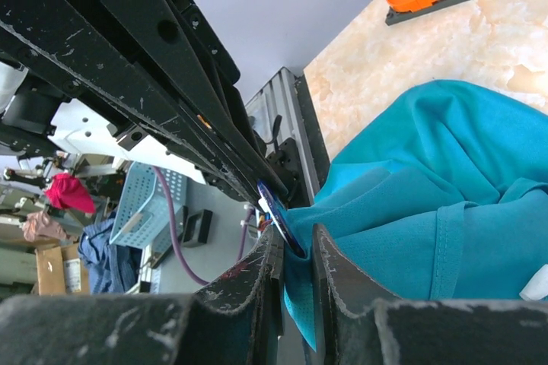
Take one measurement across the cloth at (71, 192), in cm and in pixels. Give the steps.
Physical size ≈ 24.0 cm
Edges: (69, 208), (74, 176)
Size in the image = √((74 - 69)² + (208 - 176)²) = 32 px
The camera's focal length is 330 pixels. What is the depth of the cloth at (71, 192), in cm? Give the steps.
Distance from the camera = focal length · physical size / size in the image = 330 · 24.0 / 32 = 247.5 cm
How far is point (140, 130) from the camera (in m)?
0.182
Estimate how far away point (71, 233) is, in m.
3.046
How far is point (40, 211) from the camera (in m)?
2.755
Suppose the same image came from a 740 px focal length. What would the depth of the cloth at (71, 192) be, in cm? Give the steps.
Distance from the camera = focal length · physical size / size in the image = 740 · 24.0 / 32 = 555.0 cm
